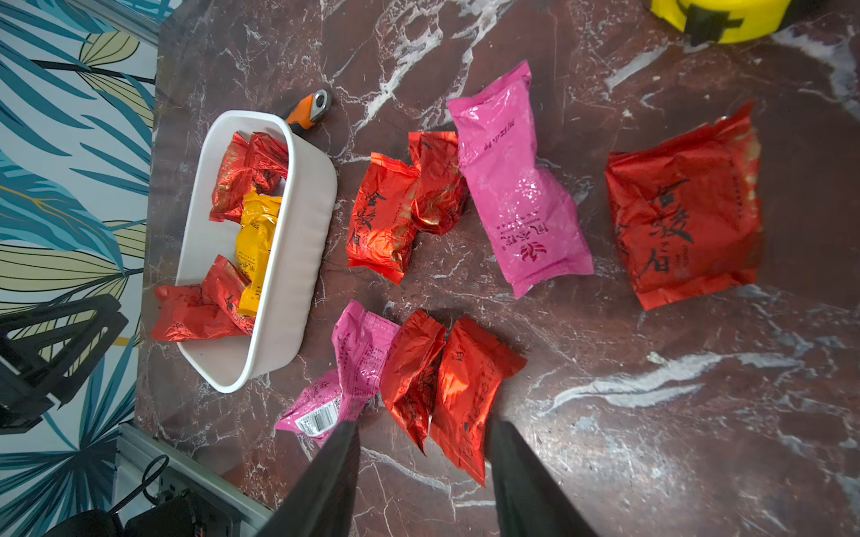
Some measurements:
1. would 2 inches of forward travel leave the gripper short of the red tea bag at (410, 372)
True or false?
True.
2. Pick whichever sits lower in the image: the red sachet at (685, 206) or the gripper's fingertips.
In the image, the gripper's fingertips appear lower than the red sachet at (685, 206).
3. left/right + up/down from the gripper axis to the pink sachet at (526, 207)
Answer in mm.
The gripper should go 60 millimeters right and 37 millimeters up.
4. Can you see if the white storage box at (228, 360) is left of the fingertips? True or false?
True.
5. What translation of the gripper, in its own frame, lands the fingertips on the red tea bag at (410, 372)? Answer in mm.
The TCP reaches the red tea bag at (410, 372) after a tool-frame translation of 9 millimeters left, 64 millimeters down and 89 millimeters forward.
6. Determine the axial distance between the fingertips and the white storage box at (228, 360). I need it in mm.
Approximately 183 millimeters.
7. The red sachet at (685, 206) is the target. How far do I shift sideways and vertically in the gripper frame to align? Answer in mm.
The sideways and vertical offset from the gripper's axis to the red sachet at (685, 206) is 128 millimeters right and 46 millimeters up.
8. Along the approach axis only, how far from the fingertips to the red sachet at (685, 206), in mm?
Roughly 83 millimeters ahead of the tips.
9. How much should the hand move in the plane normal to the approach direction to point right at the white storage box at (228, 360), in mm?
It's 211 millimeters left and 144 millimeters down.
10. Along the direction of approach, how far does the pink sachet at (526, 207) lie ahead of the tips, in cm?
Still 10.9 centimeters.
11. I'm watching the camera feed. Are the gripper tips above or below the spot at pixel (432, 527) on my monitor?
The gripper tips appear above the spot at pixel (432, 527) in the frame.
